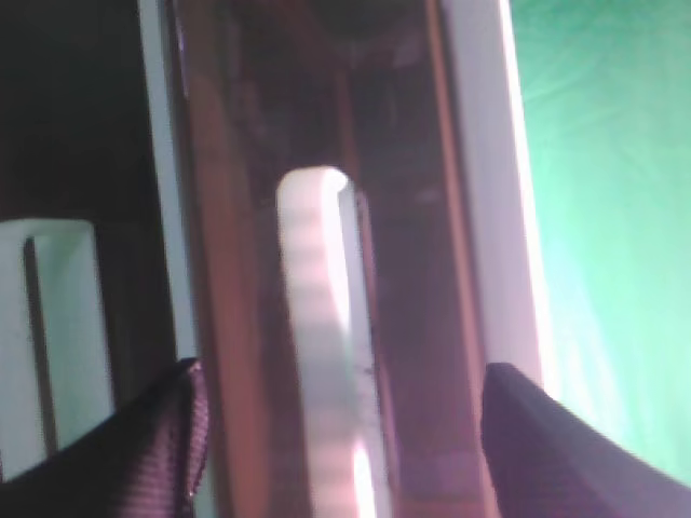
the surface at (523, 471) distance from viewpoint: 3 inches
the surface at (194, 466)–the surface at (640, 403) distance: 12 inches
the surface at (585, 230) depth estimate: 13 inches
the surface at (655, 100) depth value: 13 inches
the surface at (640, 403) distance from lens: 13 inches
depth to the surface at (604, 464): 3 inches
